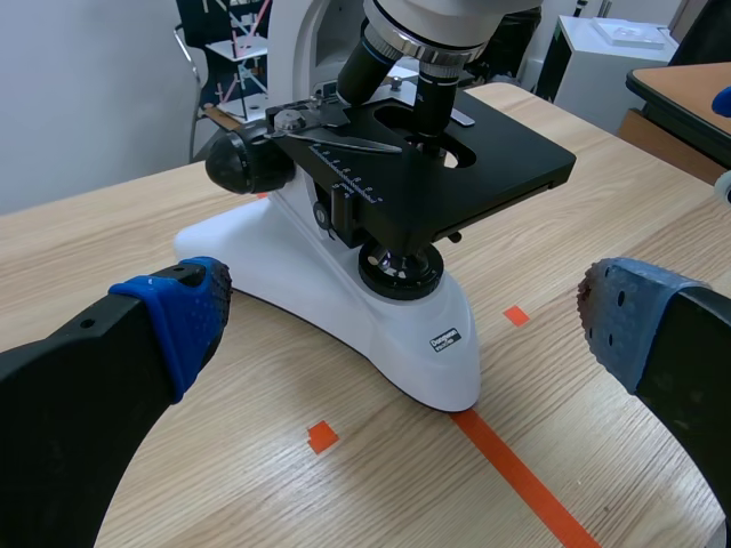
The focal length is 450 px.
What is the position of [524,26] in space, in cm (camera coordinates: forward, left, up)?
(230.8, -80.6, 132.7)

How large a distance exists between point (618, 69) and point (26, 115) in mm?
1933

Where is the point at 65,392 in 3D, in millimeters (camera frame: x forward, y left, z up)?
(67, 46, -17)

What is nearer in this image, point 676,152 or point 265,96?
point 676,152

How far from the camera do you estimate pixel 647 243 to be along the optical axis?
520mm

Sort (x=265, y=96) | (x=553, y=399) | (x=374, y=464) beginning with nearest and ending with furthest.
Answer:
(x=374, y=464), (x=553, y=399), (x=265, y=96)

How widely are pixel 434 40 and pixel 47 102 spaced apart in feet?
4.21

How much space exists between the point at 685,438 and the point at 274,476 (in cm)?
27.4

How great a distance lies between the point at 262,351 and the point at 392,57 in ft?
0.81

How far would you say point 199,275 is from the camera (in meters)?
0.10

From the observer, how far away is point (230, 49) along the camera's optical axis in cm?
111.8

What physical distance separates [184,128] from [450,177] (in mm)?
1405

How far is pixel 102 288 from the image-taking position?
40.8 cm

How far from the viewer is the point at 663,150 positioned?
0.87m

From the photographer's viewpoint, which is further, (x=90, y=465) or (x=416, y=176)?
(x=416, y=176)

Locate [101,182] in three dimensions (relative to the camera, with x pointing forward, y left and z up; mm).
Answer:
(1317, 793, 297)

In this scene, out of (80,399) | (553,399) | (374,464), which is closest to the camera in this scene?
(80,399)

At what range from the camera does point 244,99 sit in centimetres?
126.9

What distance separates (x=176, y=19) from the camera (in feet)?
4.01

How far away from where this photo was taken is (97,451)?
0.244 feet

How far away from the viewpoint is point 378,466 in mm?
316

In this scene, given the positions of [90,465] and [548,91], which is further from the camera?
[548,91]

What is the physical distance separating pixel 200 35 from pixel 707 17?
4.489 ft
